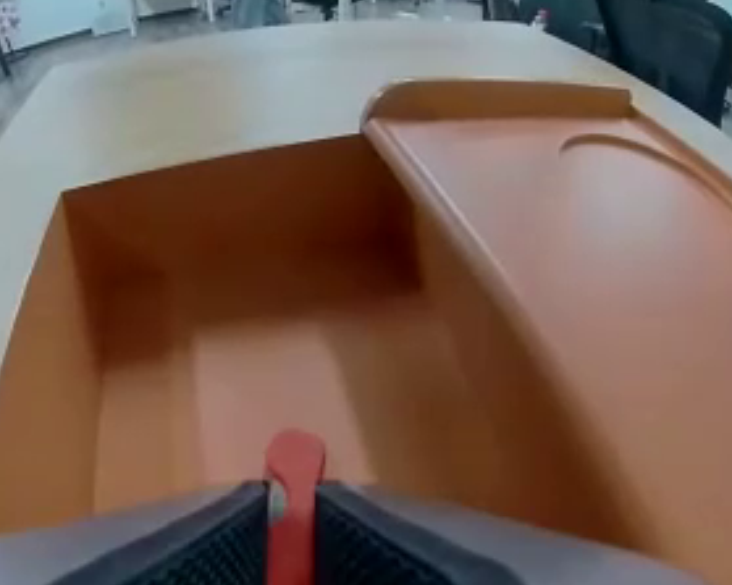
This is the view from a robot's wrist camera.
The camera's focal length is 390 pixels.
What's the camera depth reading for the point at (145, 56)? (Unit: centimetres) 42.5cm
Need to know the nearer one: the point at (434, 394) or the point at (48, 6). the point at (434, 394)
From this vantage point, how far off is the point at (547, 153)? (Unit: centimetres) 13.9cm
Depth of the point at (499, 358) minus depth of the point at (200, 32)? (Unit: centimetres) -329.4cm
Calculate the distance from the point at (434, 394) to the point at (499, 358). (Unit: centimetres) 4.7cm
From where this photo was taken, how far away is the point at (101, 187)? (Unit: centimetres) 12.3cm
